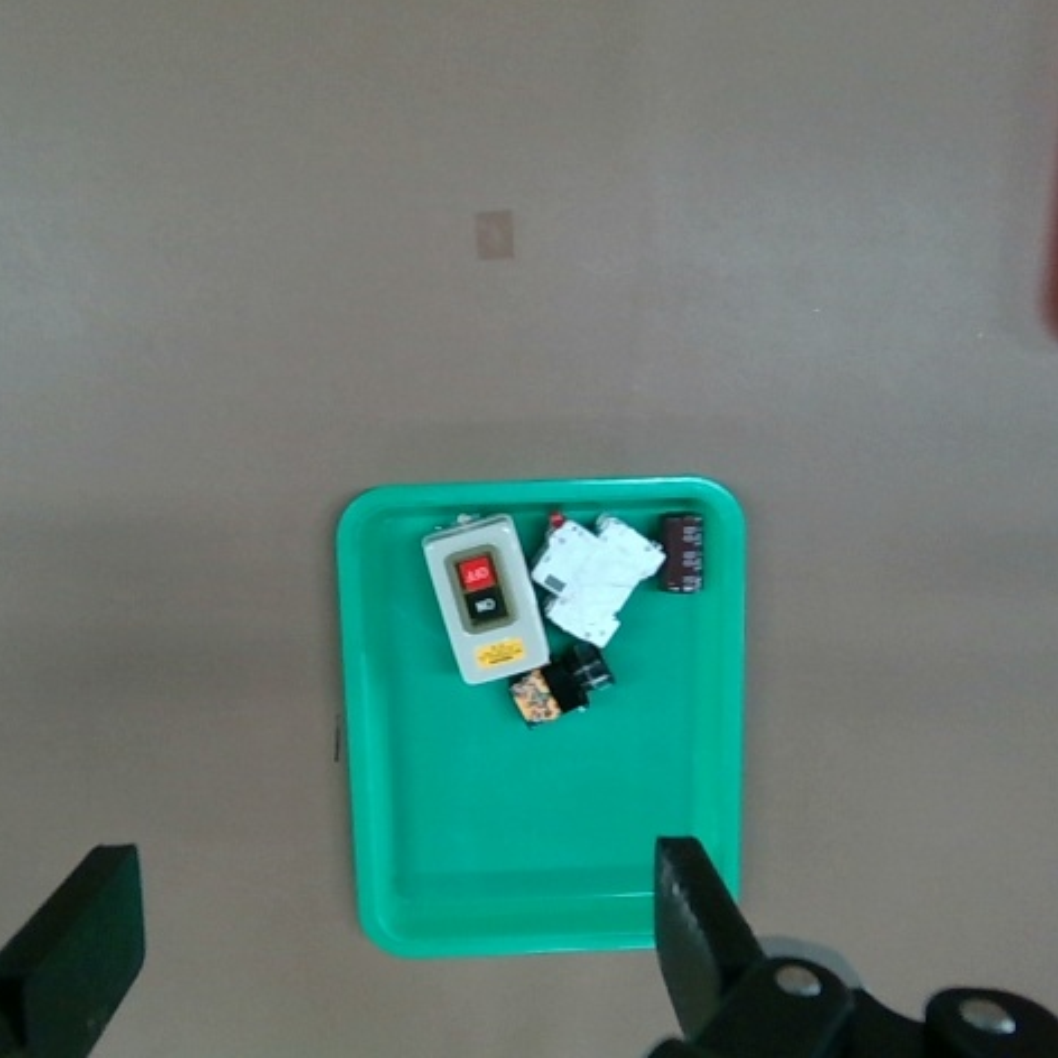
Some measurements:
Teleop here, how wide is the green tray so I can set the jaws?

Maybe 10.4 in.

